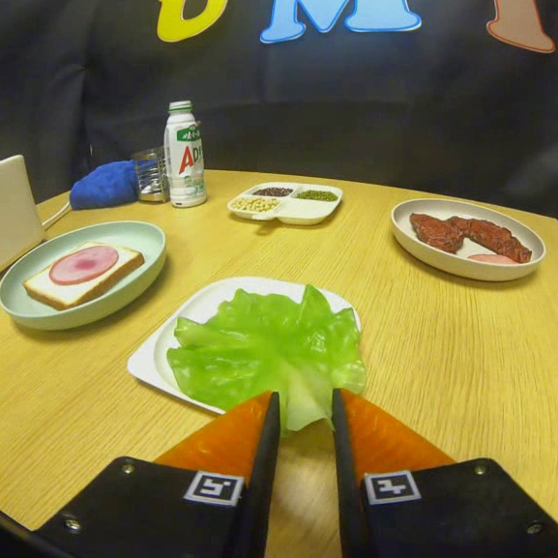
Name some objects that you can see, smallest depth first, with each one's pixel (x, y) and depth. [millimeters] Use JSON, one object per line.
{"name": "green lettuce leaf", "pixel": [253, 344], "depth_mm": 180}
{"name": "white divided plate", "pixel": [149, 364], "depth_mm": 185}
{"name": "bread slice", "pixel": [74, 292], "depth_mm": 238}
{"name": "pink ham slice", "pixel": [86, 264], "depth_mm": 276}
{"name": "white divided plate", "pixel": [458, 264], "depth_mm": 301}
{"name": "brown meat patty", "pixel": [434, 232], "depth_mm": 372}
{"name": "brown meat patty", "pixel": [485, 233], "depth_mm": 384}
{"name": "white bottle", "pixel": [183, 142], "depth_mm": 436}
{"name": "white divided plate", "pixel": [290, 210], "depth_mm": 442}
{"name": "blue cloth", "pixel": [113, 184], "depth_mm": 494}

